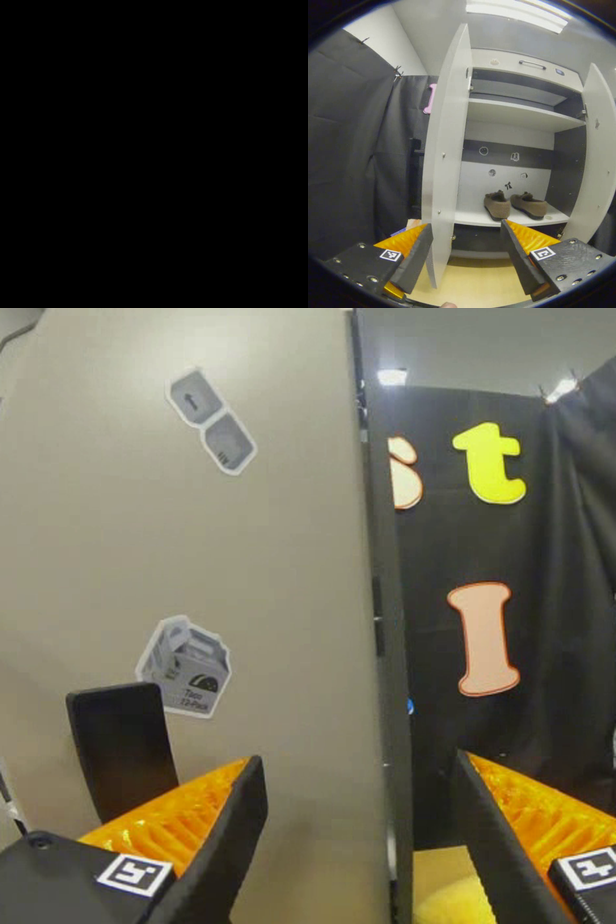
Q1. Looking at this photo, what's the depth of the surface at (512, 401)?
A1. Around 1042 millimetres

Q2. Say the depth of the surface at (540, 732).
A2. Around 976 millimetres

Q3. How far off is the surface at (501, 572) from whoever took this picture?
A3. Around 996 millimetres

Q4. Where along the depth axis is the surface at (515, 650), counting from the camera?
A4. Around 984 millimetres

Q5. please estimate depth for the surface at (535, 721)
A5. Around 981 millimetres

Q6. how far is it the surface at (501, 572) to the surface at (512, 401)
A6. Around 658 millimetres

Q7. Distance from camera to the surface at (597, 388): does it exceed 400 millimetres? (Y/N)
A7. Y

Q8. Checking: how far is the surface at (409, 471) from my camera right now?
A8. Around 1000 millimetres

